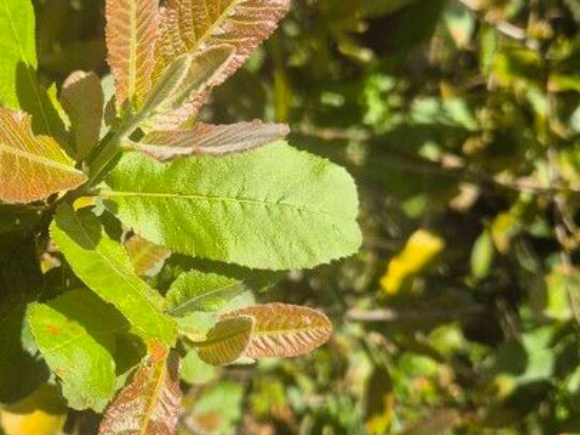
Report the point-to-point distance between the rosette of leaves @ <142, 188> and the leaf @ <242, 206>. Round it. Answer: It's about 0.02 m.
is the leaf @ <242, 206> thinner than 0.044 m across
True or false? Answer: true
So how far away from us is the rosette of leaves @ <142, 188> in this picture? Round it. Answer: About 0.29 m.
